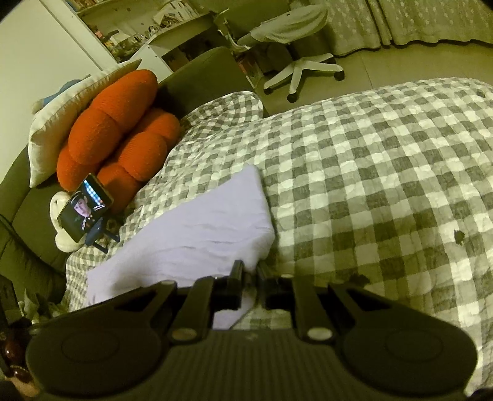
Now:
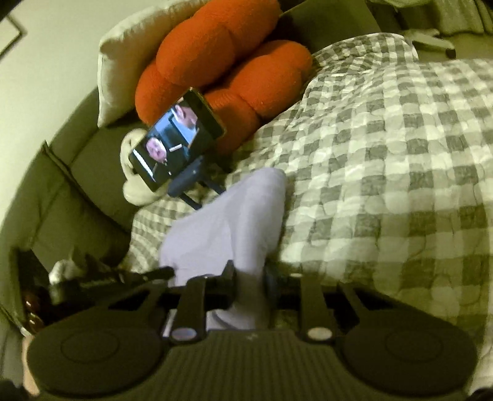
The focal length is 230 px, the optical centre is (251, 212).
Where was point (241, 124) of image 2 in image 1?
[125, 190]
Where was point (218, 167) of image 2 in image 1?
[115, 221]
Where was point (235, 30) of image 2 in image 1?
[118, 119]
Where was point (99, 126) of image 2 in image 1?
[31, 186]
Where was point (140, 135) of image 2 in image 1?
[63, 198]
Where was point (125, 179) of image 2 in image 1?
[56, 232]
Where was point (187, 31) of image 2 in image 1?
[86, 124]
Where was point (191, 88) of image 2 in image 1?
[90, 173]
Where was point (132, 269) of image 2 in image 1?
[71, 302]
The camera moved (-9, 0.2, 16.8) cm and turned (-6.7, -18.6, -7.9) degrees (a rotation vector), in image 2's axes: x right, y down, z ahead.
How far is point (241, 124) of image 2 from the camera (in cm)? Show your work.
Same point in image 1: (125, 190)
Lens distortion: too large to triangulate
Depth by eye ~ 31.9 cm
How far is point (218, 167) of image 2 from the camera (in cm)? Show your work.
Same point in image 1: (115, 221)
Lens distortion: too large to triangulate
Depth by eye ~ 35.0 cm
